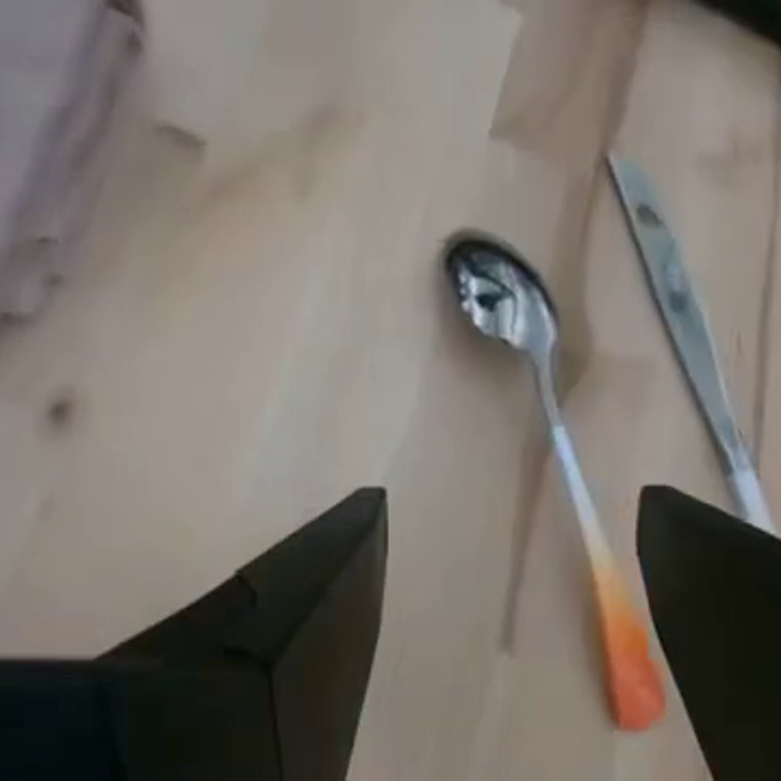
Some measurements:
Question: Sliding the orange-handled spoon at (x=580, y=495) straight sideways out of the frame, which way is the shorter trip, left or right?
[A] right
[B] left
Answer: [A]

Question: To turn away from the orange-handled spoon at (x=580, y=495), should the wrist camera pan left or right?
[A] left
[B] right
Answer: [A]

